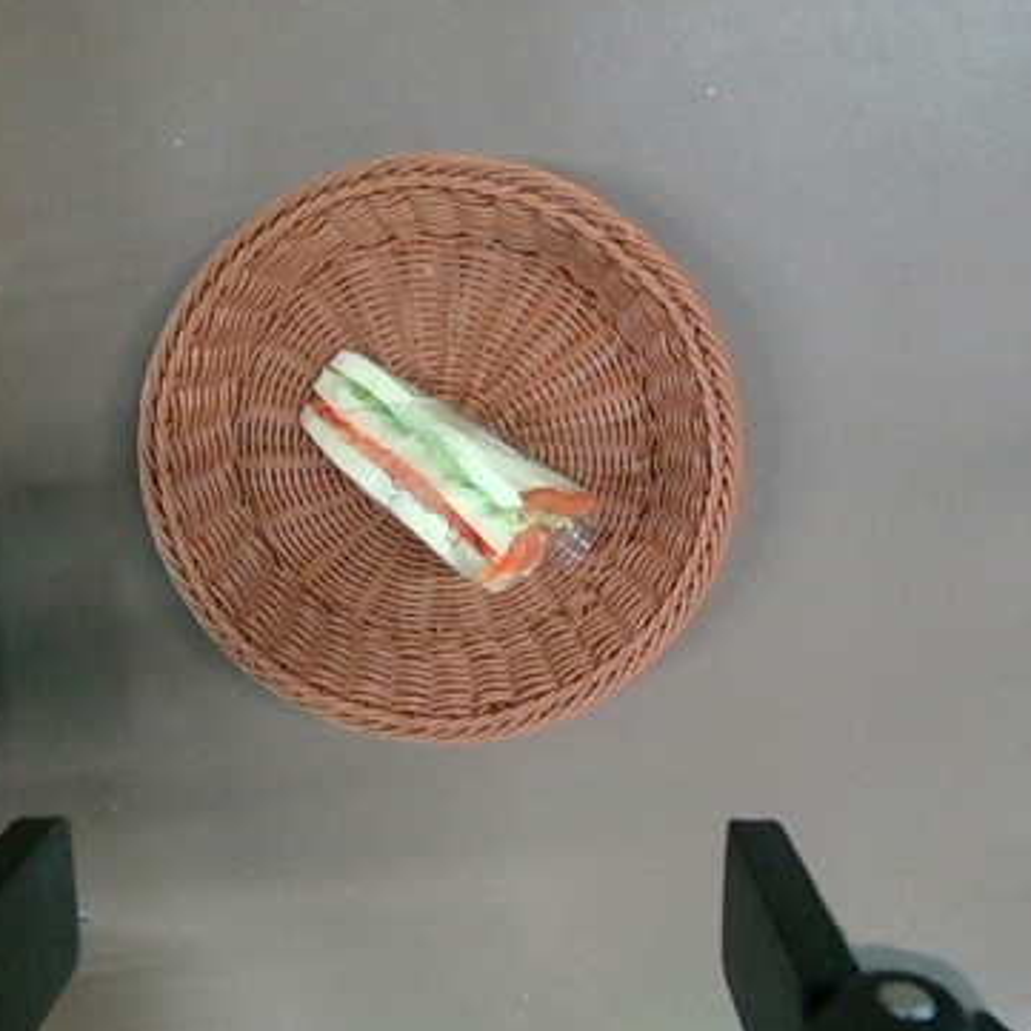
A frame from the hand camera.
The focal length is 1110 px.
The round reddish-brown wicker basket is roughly 29.0 centimetres across.
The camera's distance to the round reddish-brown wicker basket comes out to 55.6 centimetres.
